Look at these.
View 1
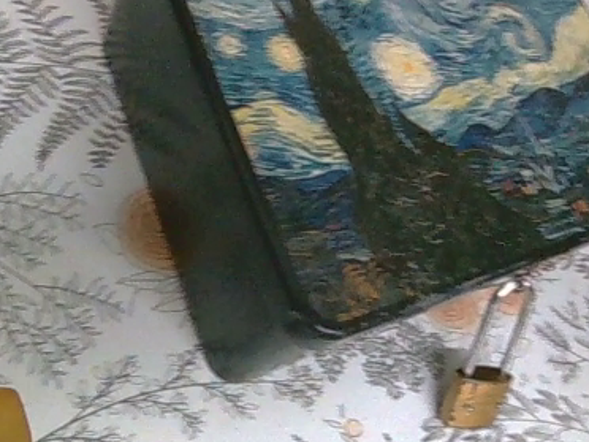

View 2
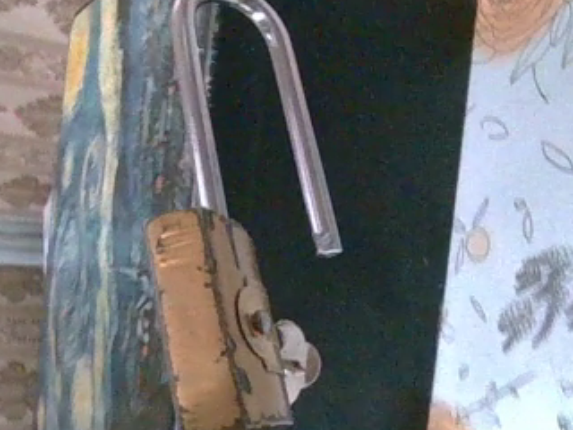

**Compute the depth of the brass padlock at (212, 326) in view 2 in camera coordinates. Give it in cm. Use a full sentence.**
Relative to the camera, the brass padlock at (212, 326) in view 2 sits at a depth of 7.8 cm.

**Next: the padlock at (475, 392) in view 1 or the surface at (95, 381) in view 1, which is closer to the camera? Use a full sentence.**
In the depth comparison of the padlock at (475, 392) in view 1 and the surface at (95, 381) in view 1, the closer one is the surface at (95, 381) in view 1.

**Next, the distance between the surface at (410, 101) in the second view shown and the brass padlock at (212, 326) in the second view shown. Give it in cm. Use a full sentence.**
Taking depth into account, the surface at (410, 101) in the second view shown and the brass padlock at (212, 326) in the second view shown are 14.3 cm apart.

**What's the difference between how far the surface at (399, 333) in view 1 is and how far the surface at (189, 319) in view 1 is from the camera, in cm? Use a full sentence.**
The range offset of the surface at (399, 333) in view 1 beyond the surface at (189, 319) in view 1 is 4.1 cm.

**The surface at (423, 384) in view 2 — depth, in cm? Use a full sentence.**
The image puts the surface at (423, 384) in view 2 at a depth of 21.5 cm.

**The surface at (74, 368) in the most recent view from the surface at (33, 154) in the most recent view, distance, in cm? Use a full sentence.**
The real-world distance between the surface at (74, 368) in the most recent view and the surface at (33, 154) in the most recent view is approximately 51.4 cm.

